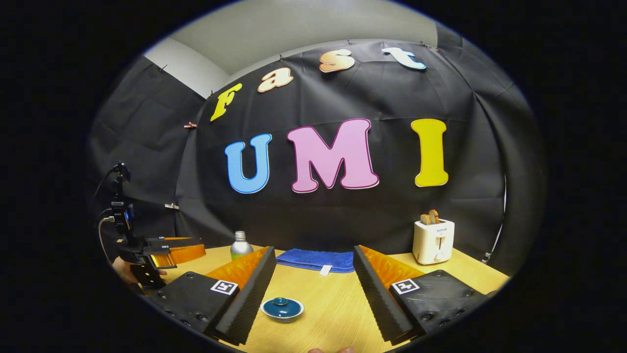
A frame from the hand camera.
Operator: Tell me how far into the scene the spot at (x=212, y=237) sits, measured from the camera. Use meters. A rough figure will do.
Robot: 0.89 meters
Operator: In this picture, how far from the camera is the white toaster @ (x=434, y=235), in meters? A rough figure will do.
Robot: 0.35 meters
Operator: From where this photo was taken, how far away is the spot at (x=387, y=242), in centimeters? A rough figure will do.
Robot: 58 centimeters
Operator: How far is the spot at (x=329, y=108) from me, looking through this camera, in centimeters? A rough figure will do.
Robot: 72 centimeters
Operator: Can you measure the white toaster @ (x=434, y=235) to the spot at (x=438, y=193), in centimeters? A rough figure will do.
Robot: 23 centimeters
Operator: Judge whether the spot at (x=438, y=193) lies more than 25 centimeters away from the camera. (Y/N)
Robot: Y
